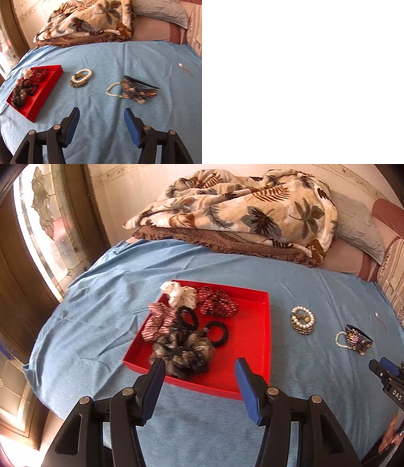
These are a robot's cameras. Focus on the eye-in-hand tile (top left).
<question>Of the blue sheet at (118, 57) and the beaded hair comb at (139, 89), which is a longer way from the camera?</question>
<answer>My answer is the blue sheet.</answer>
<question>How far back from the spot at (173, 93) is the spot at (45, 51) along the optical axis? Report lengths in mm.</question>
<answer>By about 368 mm.</answer>
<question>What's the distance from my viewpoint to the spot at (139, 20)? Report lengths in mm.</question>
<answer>Maybe 398 mm.</answer>
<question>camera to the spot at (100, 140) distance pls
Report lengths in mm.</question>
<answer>That's 157 mm.</answer>
